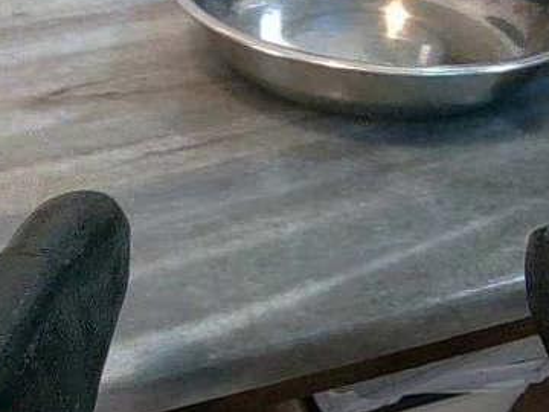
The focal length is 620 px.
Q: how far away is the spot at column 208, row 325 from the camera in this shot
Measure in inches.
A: 5.4 in
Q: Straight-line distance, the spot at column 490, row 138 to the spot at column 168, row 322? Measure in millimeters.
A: 116 mm
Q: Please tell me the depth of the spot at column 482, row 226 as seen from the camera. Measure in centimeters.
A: 16.2 cm
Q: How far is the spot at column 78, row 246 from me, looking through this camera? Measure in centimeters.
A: 8.1 cm
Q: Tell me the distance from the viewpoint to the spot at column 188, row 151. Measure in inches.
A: 7.2 in
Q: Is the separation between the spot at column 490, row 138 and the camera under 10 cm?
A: no
